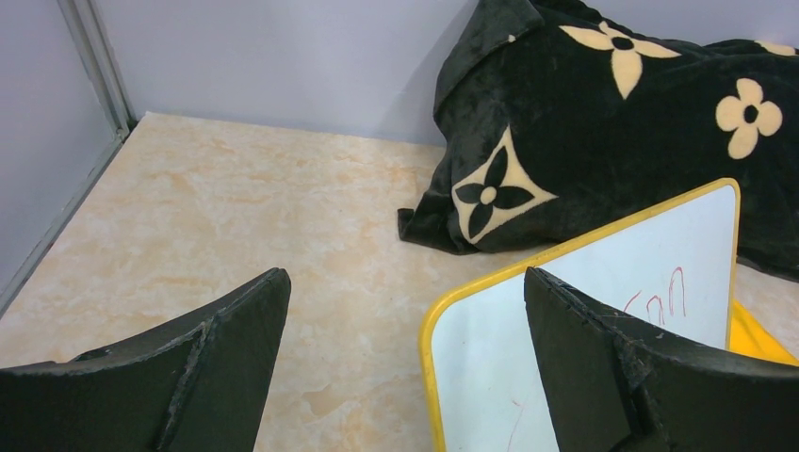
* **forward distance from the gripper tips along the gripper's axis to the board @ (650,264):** 0.096 m
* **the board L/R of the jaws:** right
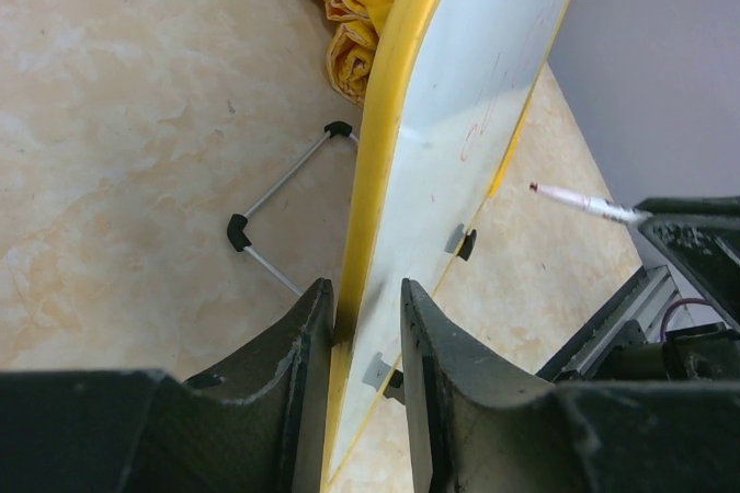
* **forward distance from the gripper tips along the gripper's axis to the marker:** 0.095 m
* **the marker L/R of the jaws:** right
